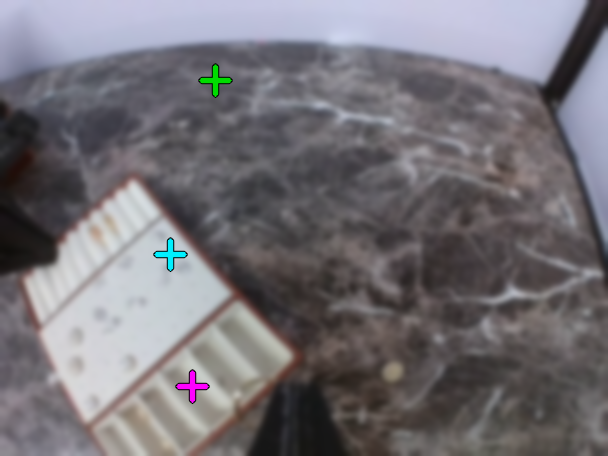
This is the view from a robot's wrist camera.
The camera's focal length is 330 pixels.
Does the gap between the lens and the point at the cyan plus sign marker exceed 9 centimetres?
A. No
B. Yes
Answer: B. Yes
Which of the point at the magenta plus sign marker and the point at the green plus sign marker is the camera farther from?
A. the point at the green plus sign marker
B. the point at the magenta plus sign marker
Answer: A. the point at the green plus sign marker
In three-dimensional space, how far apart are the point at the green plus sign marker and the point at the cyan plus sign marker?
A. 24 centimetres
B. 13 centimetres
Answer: A. 24 centimetres
